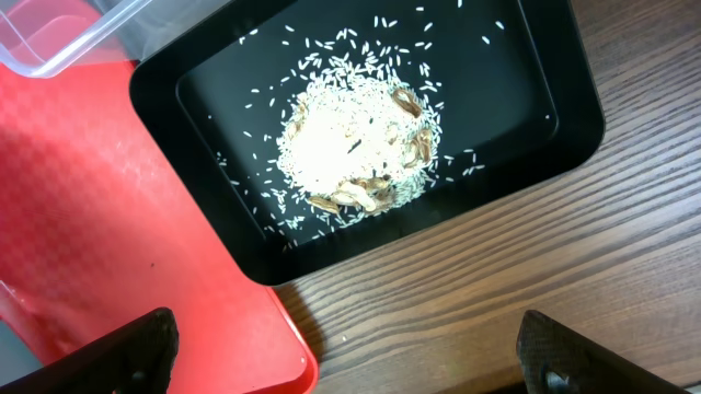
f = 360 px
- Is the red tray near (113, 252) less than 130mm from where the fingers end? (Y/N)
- N
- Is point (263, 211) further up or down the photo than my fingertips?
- Point (263, 211) is further up in the photo.
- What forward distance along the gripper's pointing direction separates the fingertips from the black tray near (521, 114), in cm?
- Looks like 18.1cm.
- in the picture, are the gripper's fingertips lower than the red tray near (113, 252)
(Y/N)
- Y.
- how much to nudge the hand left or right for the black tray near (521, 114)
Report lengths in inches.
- 4.8in right.
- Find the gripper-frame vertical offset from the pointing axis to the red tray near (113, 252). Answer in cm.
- It's 11.9cm down in the gripper's frame.
